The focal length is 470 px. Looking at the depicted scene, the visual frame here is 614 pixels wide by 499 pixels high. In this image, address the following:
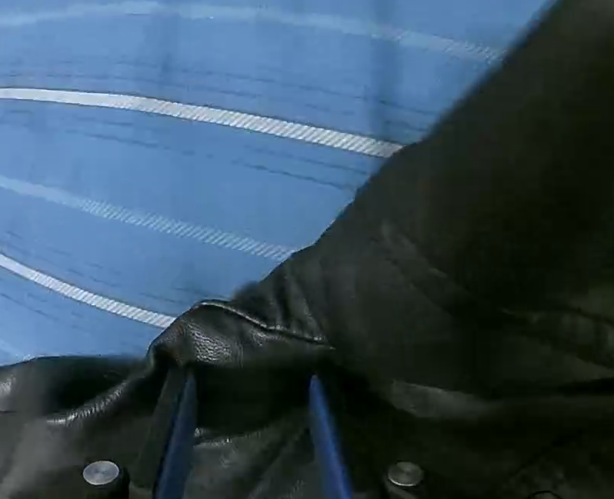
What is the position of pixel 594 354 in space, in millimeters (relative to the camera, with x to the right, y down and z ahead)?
(65, 23, 90)

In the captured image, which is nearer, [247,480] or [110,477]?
[110,477]

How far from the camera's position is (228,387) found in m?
0.11

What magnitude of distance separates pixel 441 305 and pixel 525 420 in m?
0.04

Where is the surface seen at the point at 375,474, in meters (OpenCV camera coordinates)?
(0.013, 0.039, 0.075)

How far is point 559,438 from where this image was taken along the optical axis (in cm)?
9.2

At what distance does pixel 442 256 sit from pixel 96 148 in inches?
4.44

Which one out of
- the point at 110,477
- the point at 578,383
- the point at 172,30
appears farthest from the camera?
the point at 172,30

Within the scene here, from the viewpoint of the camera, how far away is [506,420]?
0.315 feet

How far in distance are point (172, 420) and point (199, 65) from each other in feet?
0.33

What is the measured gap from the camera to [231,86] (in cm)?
12.8

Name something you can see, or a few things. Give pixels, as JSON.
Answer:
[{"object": "sheet", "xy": [71, 61]}]

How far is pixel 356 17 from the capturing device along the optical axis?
4.64 inches

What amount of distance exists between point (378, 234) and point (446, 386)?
0.04m

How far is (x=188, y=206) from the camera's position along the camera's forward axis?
0.442ft

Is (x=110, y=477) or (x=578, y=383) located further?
(x=578, y=383)

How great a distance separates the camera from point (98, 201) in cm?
14.3

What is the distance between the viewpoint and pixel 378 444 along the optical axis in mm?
83
